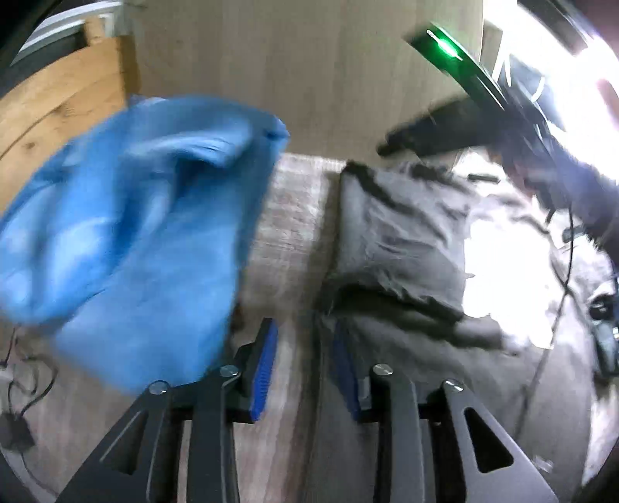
For this image, determine the depth of the checked bedspread at (294, 217).
Looks like 25.0 cm.
Give me the range from the camera to the dark grey garment at (391, 236).
23.5 cm from the camera.
Need to know the nearer one: the surface at (370, 412) or the surface at (500, 331).
The surface at (370, 412) is nearer the lens.
